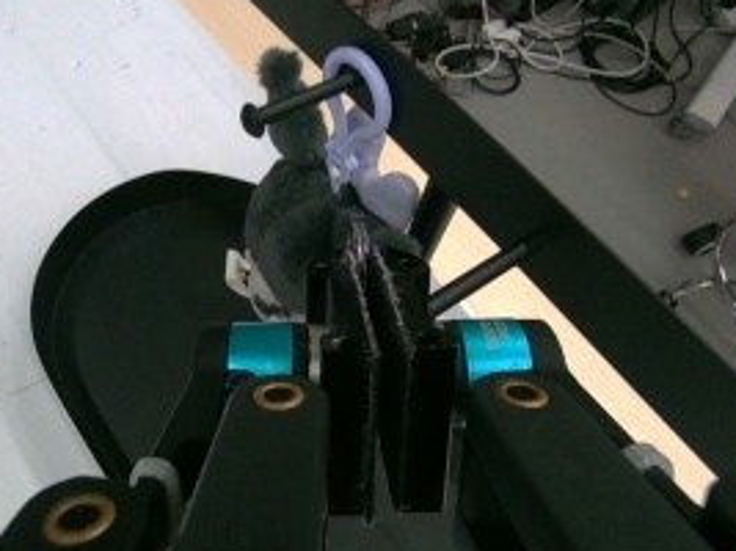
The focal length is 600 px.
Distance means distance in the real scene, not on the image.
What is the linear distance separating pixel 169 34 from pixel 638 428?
39.5cm

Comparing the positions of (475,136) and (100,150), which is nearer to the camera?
(475,136)

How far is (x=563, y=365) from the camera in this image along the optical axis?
0.085 m

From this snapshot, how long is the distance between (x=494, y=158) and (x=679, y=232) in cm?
127.9

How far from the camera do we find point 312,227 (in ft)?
0.680

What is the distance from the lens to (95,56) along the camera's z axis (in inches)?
15.53

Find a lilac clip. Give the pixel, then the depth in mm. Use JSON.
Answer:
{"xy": [356, 125], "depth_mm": 184}

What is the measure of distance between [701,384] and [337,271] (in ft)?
0.275

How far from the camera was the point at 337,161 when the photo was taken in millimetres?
198

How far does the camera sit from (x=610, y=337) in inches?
5.79

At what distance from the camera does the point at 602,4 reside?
1522 millimetres

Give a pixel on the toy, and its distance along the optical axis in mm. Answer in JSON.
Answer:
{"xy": [301, 219], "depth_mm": 208}

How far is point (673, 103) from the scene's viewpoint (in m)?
1.464

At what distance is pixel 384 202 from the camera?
0.204 metres

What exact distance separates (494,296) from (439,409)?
29.6 cm

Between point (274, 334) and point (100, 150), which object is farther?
point (100, 150)

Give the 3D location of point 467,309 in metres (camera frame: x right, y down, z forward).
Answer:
(0.057, 0.020, 0.360)

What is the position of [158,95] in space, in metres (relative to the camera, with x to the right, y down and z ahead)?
(-0.140, -0.121, 0.387)

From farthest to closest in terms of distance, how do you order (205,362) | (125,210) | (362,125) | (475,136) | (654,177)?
1. (654,177)
2. (125,210)
3. (362,125)
4. (475,136)
5. (205,362)
